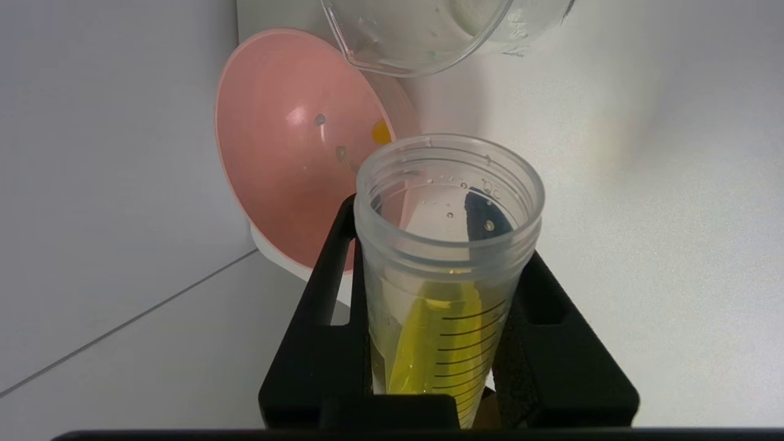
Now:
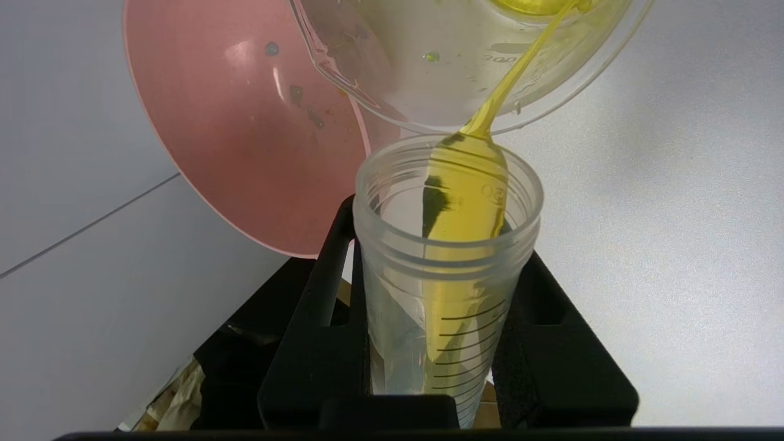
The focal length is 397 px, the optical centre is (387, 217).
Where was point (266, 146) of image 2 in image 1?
[316, 196]
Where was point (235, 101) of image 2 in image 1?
[292, 162]
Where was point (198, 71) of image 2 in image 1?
[264, 139]
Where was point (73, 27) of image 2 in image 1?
[177, 124]
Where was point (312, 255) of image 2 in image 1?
hidden
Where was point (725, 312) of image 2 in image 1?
[773, 272]
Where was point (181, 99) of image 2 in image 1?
[251, 160]
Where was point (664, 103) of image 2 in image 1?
[634, 82]
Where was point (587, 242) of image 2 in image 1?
[612, 230]
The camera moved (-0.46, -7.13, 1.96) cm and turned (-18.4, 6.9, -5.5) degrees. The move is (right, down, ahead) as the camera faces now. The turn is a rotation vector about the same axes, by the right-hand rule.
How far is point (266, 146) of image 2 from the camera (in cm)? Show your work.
In image 1: (316, 196)
Lens distortion: small
Corrected for the turn = (316, 196) rotated by (18.4, -6.9, 5.5) degrees = (267, 48)
Parallax in y = 48 - 146 = -98 px
Pixels from centre = 48 - 217 = -169 px
Depth = (focal length * move down - pixels from centre * move ahead) / parallax = (397 * (-7.13) - (-169) * 1.96) / (-98) = (-2830.61 - (-331.24)) / (-98) = -2499.37 / (-98) = 25.5 cm
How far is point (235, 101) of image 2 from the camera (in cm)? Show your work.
In image 1: (292, 162)
Lens distortion: small
Corrected for the turn = (292, 162) rotated by (18.4, -6.9, 5.5) degrees = (239, 2)
Parallax in y = 2 - 101 = -99 px
Pixels from centre = 2 - 217 = -215 px
Depth = (focal length * move down - pixels from centre * move ahead) / parallax = (397 * (-7.13) - (-215) * 1.96) / (-99) = (-2830.61 - (-421.4)) / (-99) = -2409.21 / (-99) = 24.3 cm
